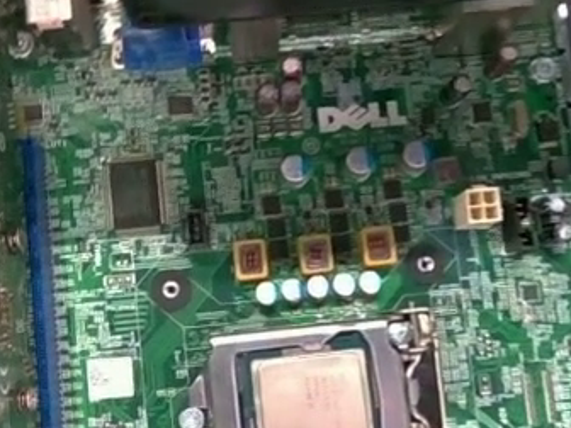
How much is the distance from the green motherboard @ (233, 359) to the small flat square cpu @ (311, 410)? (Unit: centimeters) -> 2.6 cm
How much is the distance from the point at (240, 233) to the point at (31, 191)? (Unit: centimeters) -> 6.0 cm
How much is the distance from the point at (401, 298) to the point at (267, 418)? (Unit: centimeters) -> 5.3 cm
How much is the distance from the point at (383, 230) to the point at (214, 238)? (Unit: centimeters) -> 4.9 cm
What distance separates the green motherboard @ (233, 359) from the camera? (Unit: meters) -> 0.190 m
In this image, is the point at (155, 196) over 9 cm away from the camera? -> yes
